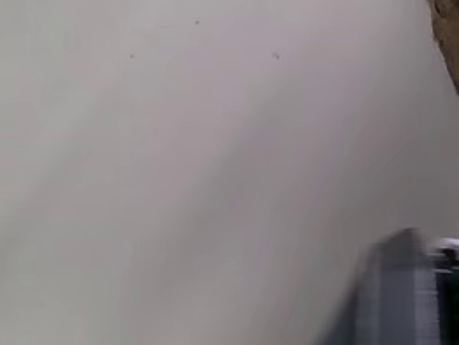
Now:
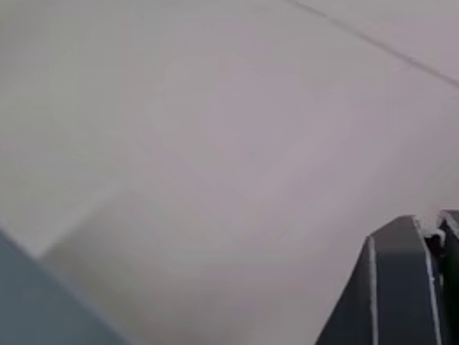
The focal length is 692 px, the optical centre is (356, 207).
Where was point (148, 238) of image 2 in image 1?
out of view
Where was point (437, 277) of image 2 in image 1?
on the gripper
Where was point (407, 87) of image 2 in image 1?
out of view
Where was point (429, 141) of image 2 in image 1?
out of view
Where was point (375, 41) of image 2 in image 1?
out of view
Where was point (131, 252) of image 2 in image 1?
out of view
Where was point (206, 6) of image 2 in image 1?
out of view
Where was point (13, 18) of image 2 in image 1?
out of view
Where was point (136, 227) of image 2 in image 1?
out of view
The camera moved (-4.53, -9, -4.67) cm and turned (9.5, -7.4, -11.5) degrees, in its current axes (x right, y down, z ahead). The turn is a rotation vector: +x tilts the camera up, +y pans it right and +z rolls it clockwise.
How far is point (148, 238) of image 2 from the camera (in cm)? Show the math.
In image 1: out of view, so can't triangulate
Depth ≈ 23.8 cm
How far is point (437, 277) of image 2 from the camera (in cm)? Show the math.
In image 1: it moves with the camera, so can't triangulate
Depth ≈ 7.7 cm
